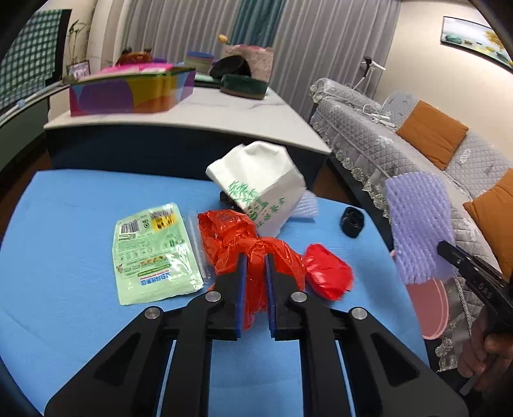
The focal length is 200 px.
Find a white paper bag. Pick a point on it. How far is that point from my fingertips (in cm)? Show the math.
Where the fingertips would meet: at (256, 260), depth ≈ 13.1 cm
White paper bag: at (259, 175), depth ≈ 22.5 cm
Ahead = object depth − fingertip depth = 22.5 − 13.1 = 9.4 cm
Right of the fingertips ≈ 0.3 cm
Down from the fingertips ≈ -7.3 cm
Straight-line distance = √(ahead² + right² + down²) = √(9.4² + 0.3² + (-7.3)²) = 11.9 cm
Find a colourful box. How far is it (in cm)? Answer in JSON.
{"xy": [145, 87], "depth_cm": 23.9}
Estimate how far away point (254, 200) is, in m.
0.216
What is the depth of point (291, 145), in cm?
30.0
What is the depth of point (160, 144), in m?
0.276
